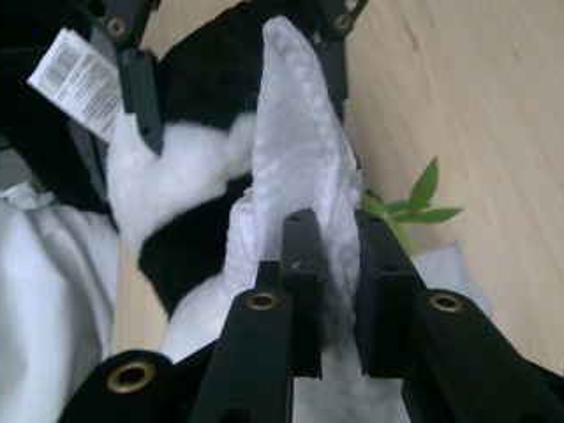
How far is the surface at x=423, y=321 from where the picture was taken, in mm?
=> 62 mm
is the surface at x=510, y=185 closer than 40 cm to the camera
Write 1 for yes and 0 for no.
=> 1
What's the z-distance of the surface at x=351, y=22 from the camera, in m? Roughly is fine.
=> 0.15 m
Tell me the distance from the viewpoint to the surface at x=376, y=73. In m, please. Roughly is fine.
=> 0.33 m
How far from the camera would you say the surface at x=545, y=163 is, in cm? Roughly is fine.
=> 27 cm
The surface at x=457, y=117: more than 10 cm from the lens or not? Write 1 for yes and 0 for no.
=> 1
